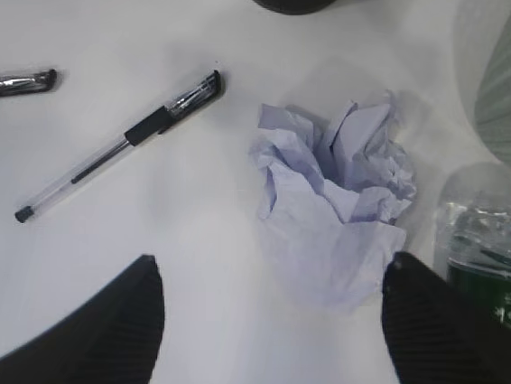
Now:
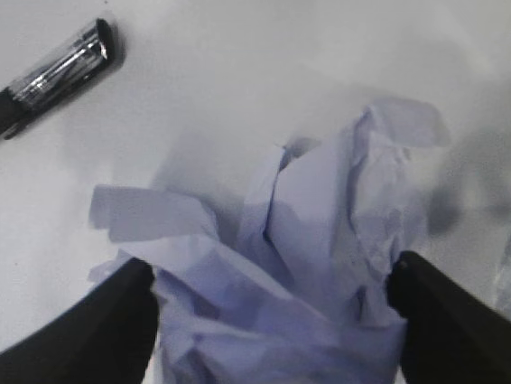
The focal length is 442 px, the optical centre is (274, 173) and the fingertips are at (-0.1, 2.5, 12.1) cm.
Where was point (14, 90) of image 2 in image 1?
[168, 106]
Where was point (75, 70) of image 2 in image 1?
[199, 97]
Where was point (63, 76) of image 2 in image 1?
[193, 100]
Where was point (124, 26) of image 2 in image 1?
[225, 74]
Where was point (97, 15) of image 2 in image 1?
[213, 68]
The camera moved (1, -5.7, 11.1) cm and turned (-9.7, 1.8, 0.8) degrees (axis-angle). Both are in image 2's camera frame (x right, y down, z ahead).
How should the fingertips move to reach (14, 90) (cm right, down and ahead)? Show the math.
Match in image 1: (168, 106)
Lens distortion: small
Without the rotation = (168, 106) rotated by (9.7, -1.8, -0.8) degrees = (147, 27)
Disparity in x = 147 − 14 = 133 px
Pixels from centre = 147 − 274 = -127 px
Depth = (focal length × move right − pixels from centre × move ahead) / disparity = (442 × 1 − (-127) × 11.1) / 133 = (442 − (-1409.7)) / 133 = 1851.7 / 133 = 13.9 cm
Right of the camera = (x − centre x) × depth / focal length = (14 − 274) × 13.9 / 442 = -8.2 cm
Down from the camera = (y − centre y) × depth / focal length = (90 − 173) × 13.9 / 442 = -2.6 cm
From the fingertips = (right, down, depth) − fingertips = (-8.2, -2.6, 13.9) − (-0.1, 2.5, 12.1) = (-8.1, -5.1, 1.8) cm
If I closed now, would that point be between the fingertips? no
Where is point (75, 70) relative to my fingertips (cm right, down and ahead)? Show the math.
Match in image 1: (199, 97)
Lens distortion: small
Without the rotation = (199, 97) rotated by (9.7, -1.8, -0.8) degrees = (179, 17)
Disparity in x = 179 − 75 = 104 px
Pixels from centre = 179 − 274 = -95 px
Depth = (focal length × move right − pixels from centre × move ahead) / disparity = (442 × 1 − (-95) × 11.1) / 104 = (442 − (-1054.5)) / 104 = 1496.5 / 104 = 14.4 cm
Right of the camera = (x − centre x) × depth / focal length = (75 − 274) × 14.4 / 442 = -6.5 cm
Down from the camera = (y − centre y) × depth / focal length = (70 − 173) × 14.4 / 442 = -3.4 cm
From the fingertips = (right, down, depth) − fingertips = (-6.5, -3.4, 14.4) − (-0.1, 2.5, 12.1) = (-6.4, -5.9, 2.3) cm
If I closed now, would that point be between the fingertips? no
